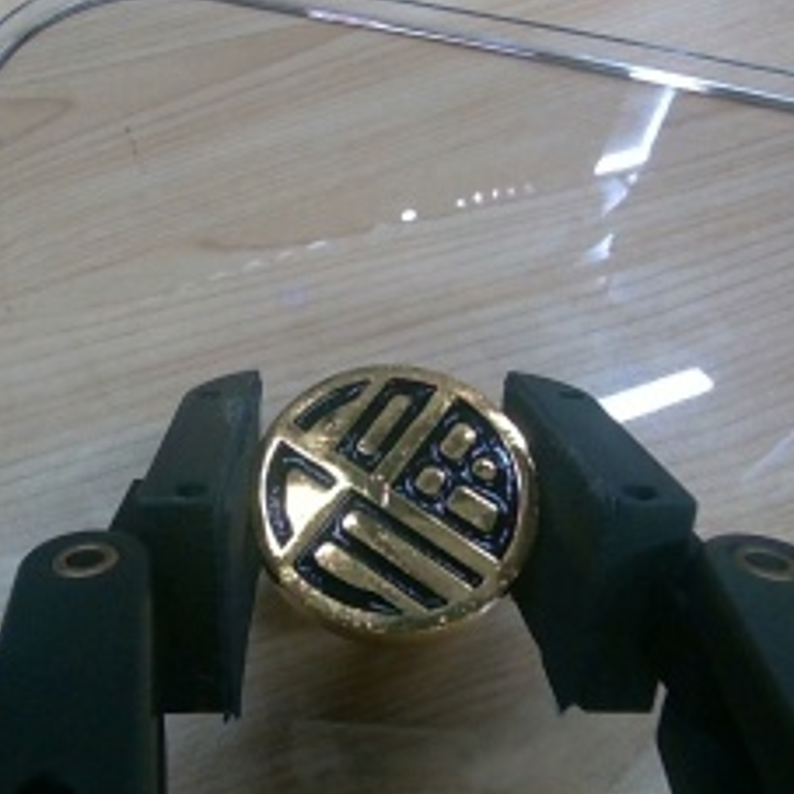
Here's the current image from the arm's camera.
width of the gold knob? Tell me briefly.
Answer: 3.1cm wide.
